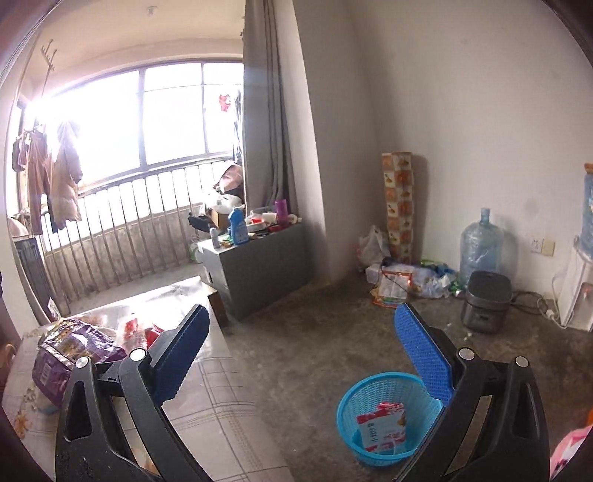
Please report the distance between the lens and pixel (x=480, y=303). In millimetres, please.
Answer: About 712 mm from the camera.
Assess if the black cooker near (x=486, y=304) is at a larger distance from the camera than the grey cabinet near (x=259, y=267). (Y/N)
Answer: N
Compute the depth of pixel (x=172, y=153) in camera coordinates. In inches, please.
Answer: I'd say 81.6 in.
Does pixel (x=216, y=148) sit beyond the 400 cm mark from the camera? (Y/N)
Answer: N
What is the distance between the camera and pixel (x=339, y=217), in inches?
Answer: It's about 55.5 in away.
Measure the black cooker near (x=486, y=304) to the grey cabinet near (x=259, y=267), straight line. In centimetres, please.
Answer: About 112.3 cm apart.
